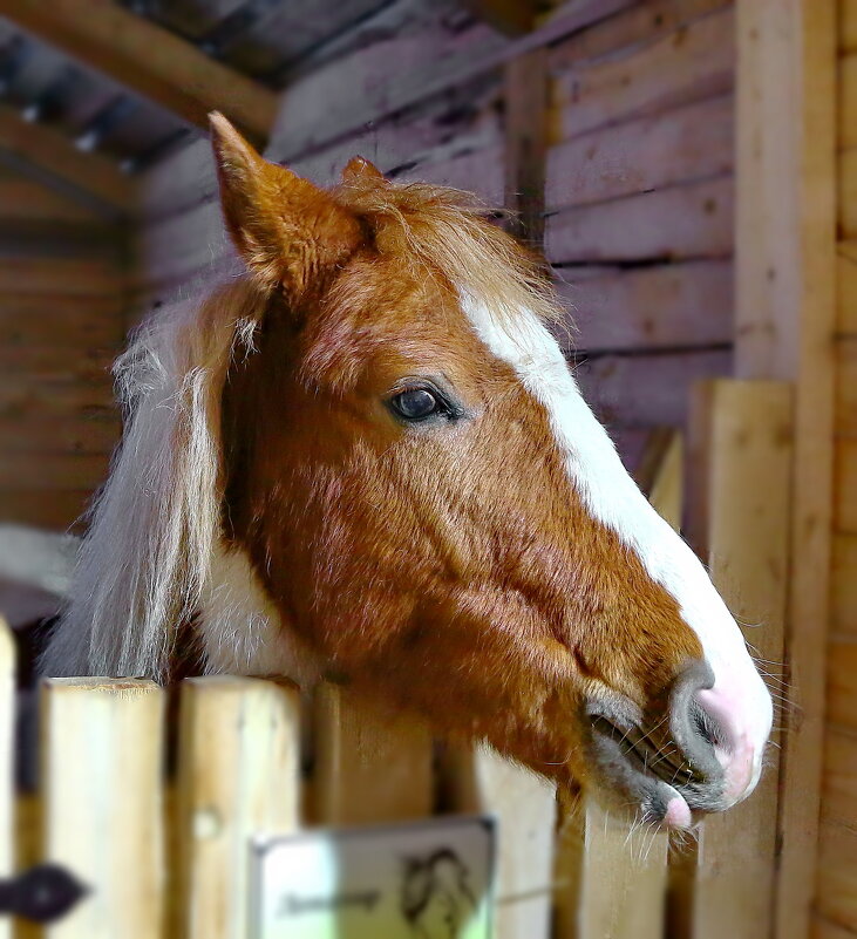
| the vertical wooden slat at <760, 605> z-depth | 1.48 m |
